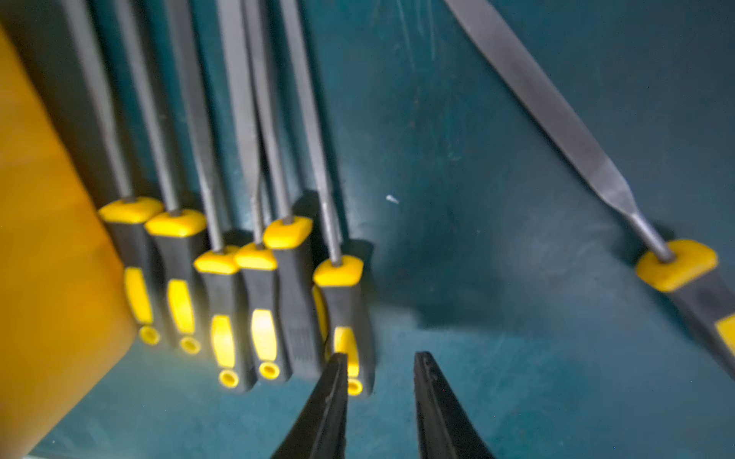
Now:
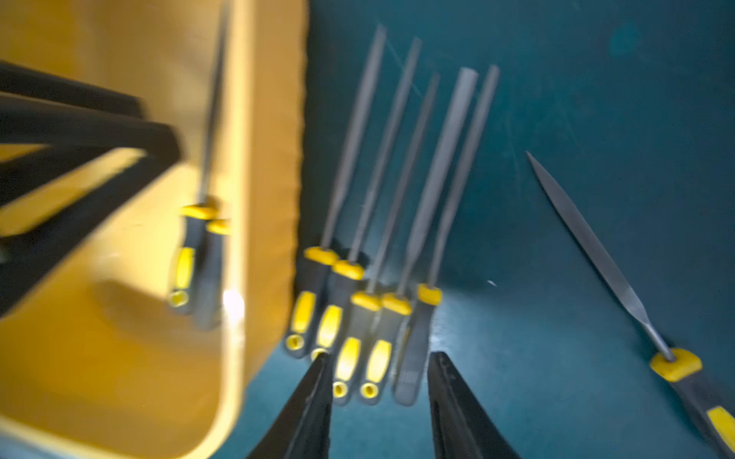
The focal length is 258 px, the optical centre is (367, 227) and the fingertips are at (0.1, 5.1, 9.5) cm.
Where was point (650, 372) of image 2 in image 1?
[636, 281]
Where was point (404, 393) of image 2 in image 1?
[307, 365]
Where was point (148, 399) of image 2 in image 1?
out of view
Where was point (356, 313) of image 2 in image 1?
[209, 283]
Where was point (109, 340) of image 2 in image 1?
out of view
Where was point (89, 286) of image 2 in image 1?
out of view
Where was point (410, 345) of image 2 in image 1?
[287, 307]
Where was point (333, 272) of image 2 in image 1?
[150, 234]
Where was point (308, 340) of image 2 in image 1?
[166, 330]
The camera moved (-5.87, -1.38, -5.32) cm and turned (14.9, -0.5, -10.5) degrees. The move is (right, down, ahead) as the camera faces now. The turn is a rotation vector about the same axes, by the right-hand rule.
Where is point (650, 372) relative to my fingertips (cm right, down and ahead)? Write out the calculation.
Match in image 1: (636, 281)
Lens distortion: small, but non-square pixels can throw off triangulation
Depth: about 13.5 cm
Right of the camera: about 14.9 cm
Down from the camera: about 7.1 cm
From the fingertips = (right, down, depth) - fingertips = (14.9, 7.1, 13.5) - (0.1, 5.1, 9.5) = (14.8, 2.0, 4.0) cm
Is that point where the fingertips would close? no
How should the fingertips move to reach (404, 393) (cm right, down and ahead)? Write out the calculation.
Match in image 1: (307, 365)
Lens distortion: small
Without the rotation = (307, 365) rotated by (-14.9, 0.5, 10.5) degrees = (262, 450)
Disparity in x = 262 - 404 = -142 px
Pixels from centre = 262 - 367 = -105 px
Depth = (focal length * move right - pixels from centre * move ahead) / disparity = (258 * (-5.87) - (-105) * (-5.32)) / (-142) = (-1514.46 - 558.6) / (-142) = -2073.06 / (-142) = 14.6 cm
Right of the camera: about 2.1 cm
Down from the camera: about 8.8 cm
From the fingertips = (right, down, depth) - fingertips = (2.1, 8.8, 14.6) - (0.1, 5.1, 9.5) = (2.0, 3.7, 5.1) cm
Is that point where the fingertips would close? no
